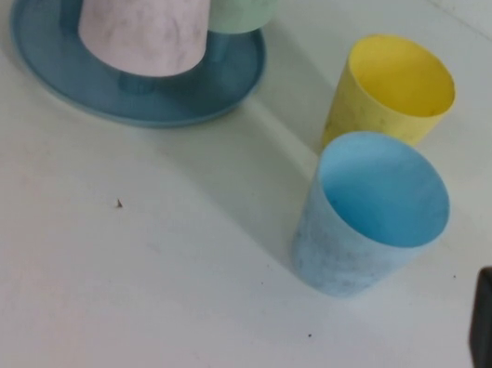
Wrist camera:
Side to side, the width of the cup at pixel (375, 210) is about 7 cm.
